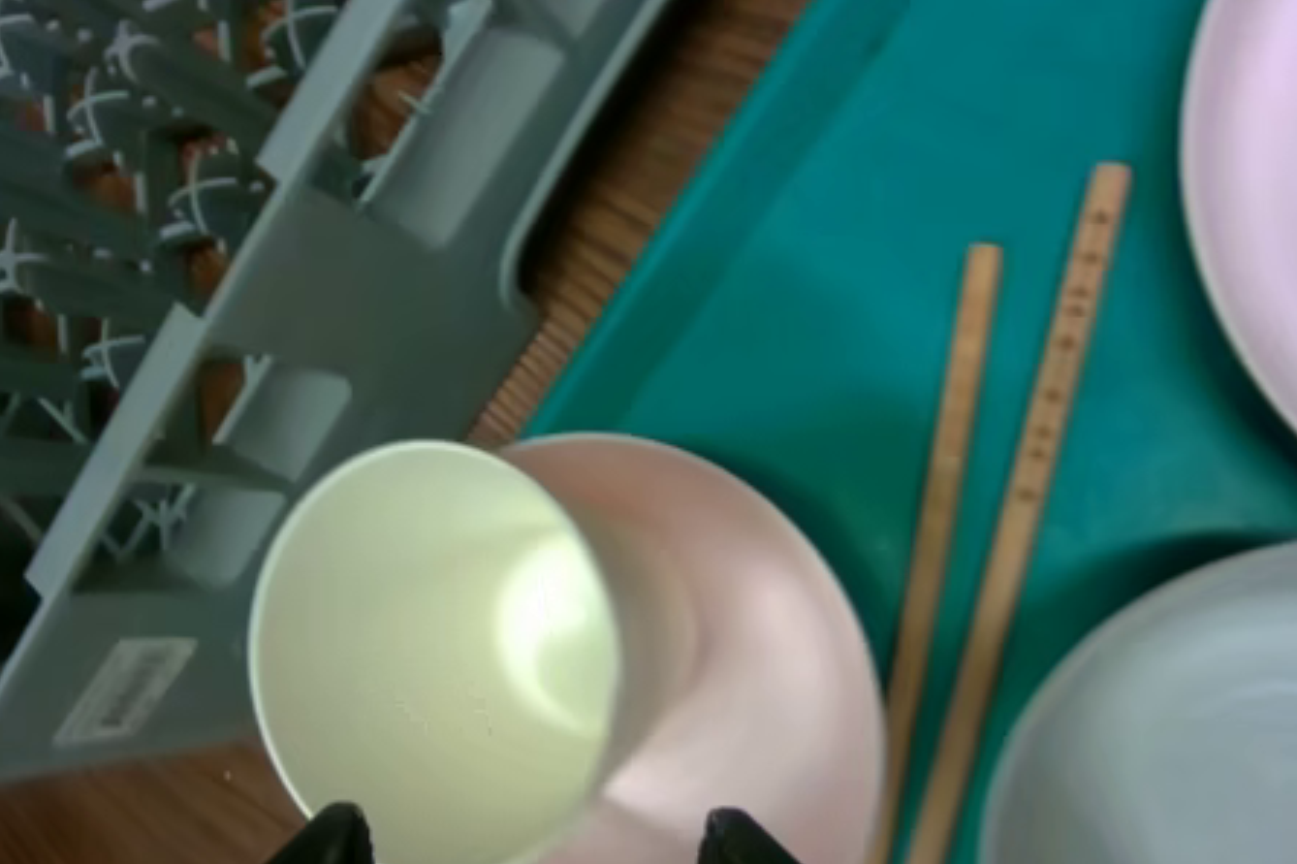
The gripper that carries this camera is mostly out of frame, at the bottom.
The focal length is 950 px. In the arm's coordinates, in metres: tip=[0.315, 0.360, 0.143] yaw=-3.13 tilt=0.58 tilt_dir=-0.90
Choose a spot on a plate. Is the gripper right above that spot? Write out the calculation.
Plate: pixel (1225, 850)
Where the gripper would land: (755, 667)
Offset right in the picture ~ 0.093 m
Offset up in the picture ~ -0.031 m
Picture right, in the arm's axes = (cos(yaw), sin(yaw)) = (cos(-3.13), sin(-3.13)) = (-1.000, -0.012)
Picture up, in the arm's axes = (-sin(yaw), cos(yaw)) = (0.012, -1.000)
Move = offset right * picture right + offset up * picture up = 0.093 * (-1.000, -0.012) + (-0.031) * (0.012, -1.000) = (-0.093, 0.030) m
Target = tip + move = (0.315, 0.360) + (-0.093, 0.030) = (0.222, 0.390) m
Distance to move = sqrt((-0.093)**2 + 0.030**2) = 0.098 m
Lined up (within 0.02 m)? 0.098 >= 0.02, so no
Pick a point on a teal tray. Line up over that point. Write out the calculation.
Teal tray: pixel (908, 149)
Where the gripper would land: (755, 667)
Offset right in the picture ~ 0.034 m
Offset up in the picture ~ 0.121 m
Picture right, in the arm's axes = (cos(yaw), sin(yaw)) = (cos(-3.13), sin(-3.13)) = (-1.000, -0.012)
Picture up, in the arm's axes = (-sin(yaw), cos(yaw)) = (0.012, -1.000)
Move = offset right * picture right + offset up * picture up = 0.034 * (-1.000, -0.012) + 0.121 * (0.012, -1.000) = (-0.033, -0.121) m
Target = tip + move = (0.315, 0.360) + (-0.033, -0.121) = (0.282, 0.239) m
Distance to move = sqrt((-0.033)**2 + (-0.121)**2) = 0.125 m
Lined up before the move (within 0.02 m)? 0.125 >= 0.02, so no
